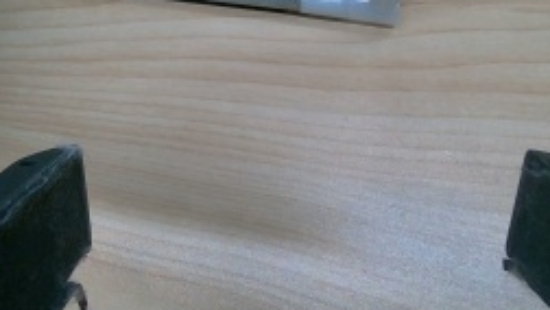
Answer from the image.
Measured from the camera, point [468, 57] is 16.7 centimetres away.
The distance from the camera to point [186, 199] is 14.2 centimetres.
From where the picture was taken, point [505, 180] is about 14.2 centimetres away.
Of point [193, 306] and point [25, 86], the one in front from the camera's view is point [193, 306].
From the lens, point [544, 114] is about 15.4 centimetres away.
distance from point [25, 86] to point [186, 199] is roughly 7.8 centimetres
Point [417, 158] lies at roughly 14.7 centimetres from the camera.
